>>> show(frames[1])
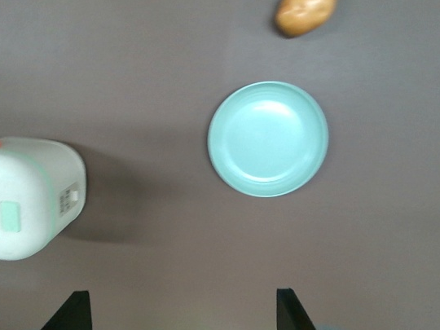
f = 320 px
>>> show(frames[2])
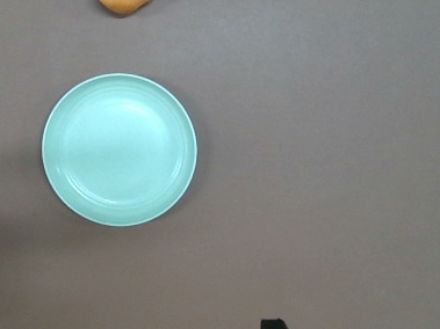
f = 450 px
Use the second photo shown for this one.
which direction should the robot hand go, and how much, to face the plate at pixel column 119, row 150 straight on Left by 48 millimeters and up by 14 millimeters.
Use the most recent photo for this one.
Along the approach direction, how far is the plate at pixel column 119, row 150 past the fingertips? 443 millimeters.
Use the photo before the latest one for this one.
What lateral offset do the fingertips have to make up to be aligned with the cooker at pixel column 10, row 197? Left by 257 millimeters.
